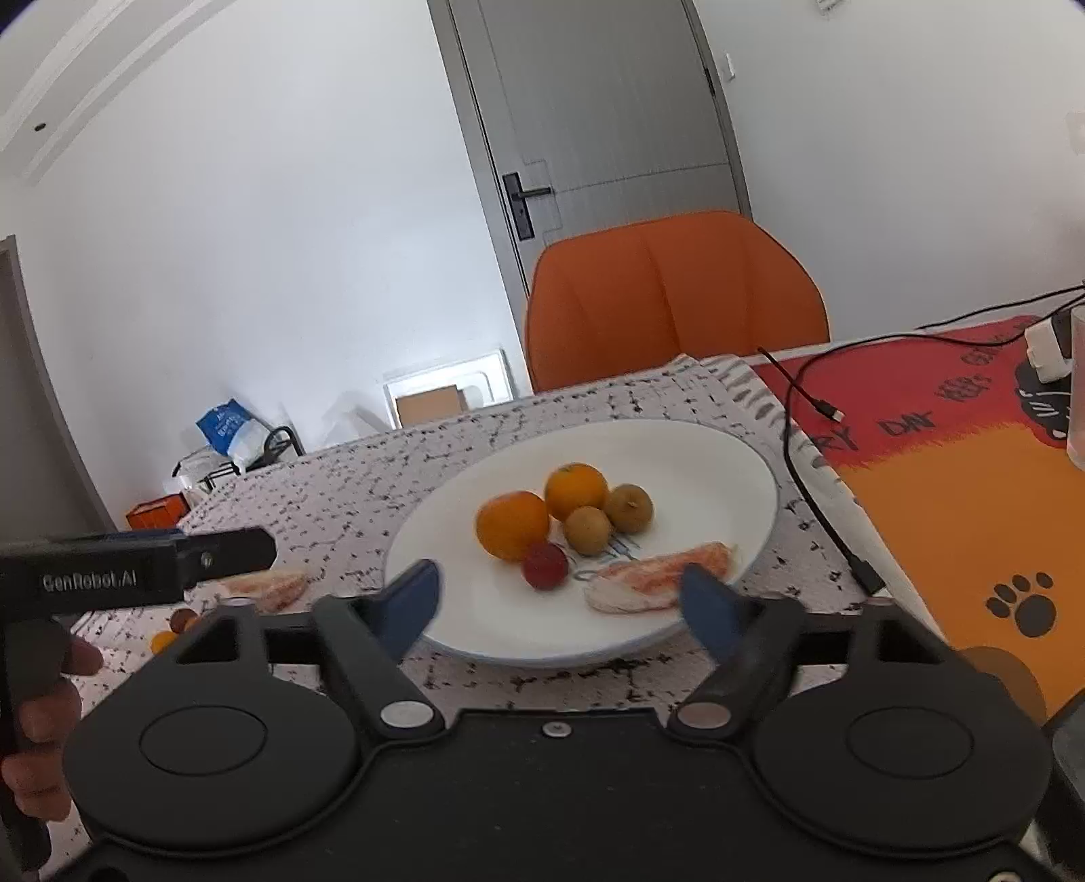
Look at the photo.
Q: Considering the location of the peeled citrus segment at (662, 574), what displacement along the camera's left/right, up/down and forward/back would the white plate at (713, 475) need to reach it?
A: Left by 4.2cm, then down by 3.8cm, then back by 6.4cm
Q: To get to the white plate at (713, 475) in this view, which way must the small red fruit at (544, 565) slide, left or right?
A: Right
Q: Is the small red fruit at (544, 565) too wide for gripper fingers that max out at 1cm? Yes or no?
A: Yes
